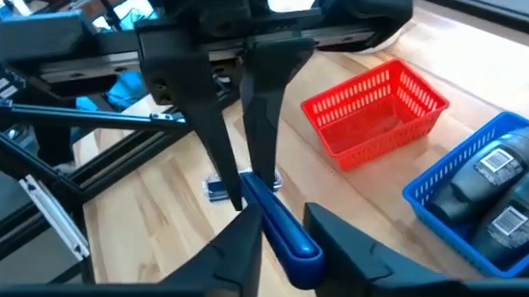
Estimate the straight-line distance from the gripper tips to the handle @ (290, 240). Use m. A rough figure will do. 0.02 m
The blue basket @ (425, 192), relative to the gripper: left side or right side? right
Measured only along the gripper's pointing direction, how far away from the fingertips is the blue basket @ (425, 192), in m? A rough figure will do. 0.21 m
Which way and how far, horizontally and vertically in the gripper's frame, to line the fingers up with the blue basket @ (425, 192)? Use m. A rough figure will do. right by 0.17 m / down by 0.09 m
